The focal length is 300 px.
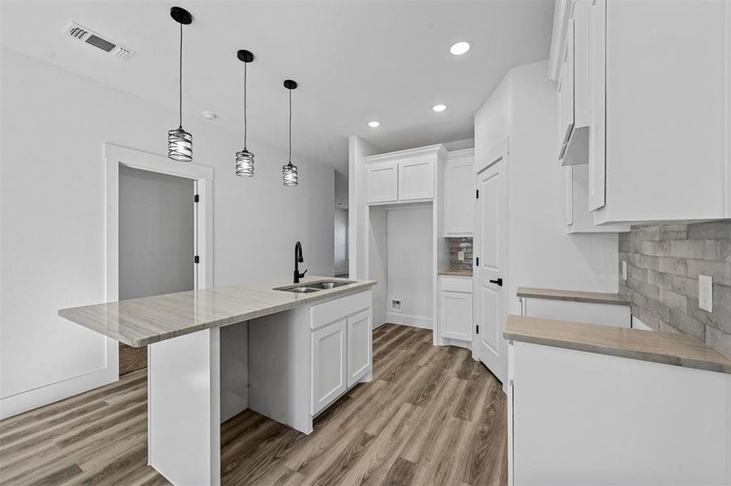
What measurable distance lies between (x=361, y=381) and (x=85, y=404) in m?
2.21

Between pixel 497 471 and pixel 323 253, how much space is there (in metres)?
4.38

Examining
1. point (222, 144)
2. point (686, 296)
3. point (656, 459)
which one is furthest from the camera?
point (222, 144)

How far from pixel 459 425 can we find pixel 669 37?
2.24 metres

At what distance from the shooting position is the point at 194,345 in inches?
58.4

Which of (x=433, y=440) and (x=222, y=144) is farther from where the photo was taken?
(x=222, y=144)

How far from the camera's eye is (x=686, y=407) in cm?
97

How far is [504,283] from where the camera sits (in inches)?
103

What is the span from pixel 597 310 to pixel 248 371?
244 centimetres

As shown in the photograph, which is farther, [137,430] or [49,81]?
[49,81]

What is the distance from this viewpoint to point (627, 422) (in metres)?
1.04

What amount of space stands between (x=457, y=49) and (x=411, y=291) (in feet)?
10.5

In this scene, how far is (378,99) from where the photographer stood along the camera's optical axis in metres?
3.08

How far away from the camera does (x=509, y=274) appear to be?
2.53 meters

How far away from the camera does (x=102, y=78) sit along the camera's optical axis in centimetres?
267

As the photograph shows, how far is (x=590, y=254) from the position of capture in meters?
2.27

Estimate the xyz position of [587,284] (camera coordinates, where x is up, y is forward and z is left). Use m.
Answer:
(-0.31, 2.28, -1.67)

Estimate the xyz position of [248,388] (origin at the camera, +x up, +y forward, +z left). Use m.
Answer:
(-1.09, 2.27, 0.87)

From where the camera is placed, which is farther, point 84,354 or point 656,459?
point 84,354

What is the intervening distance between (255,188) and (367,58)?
8.22 feet

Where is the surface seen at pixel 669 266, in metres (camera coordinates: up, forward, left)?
(-0.11, 1.37, -1.37)

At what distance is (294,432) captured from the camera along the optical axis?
79.4 inches

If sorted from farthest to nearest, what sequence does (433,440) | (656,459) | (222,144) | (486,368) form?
(222,144), (486,368), (433,440), (656,459)
